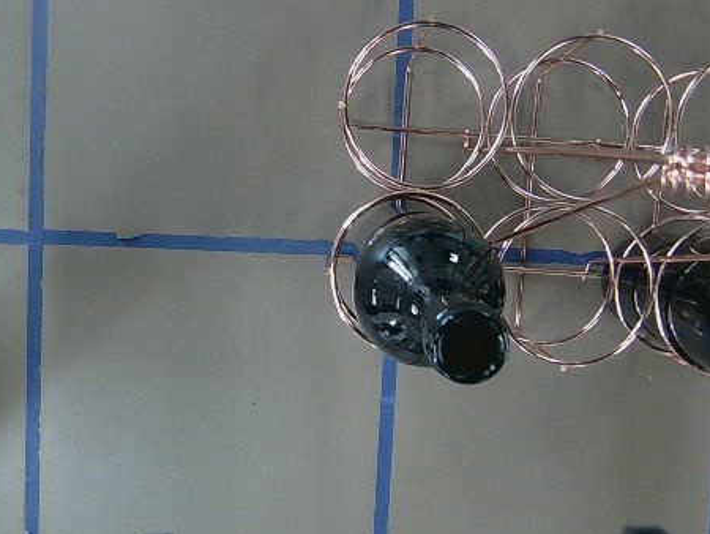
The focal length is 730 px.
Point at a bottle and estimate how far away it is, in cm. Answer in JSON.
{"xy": [428, 277], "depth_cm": 32.2}
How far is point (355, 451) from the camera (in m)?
0.51
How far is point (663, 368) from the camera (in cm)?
50.7
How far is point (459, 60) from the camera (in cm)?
48.8
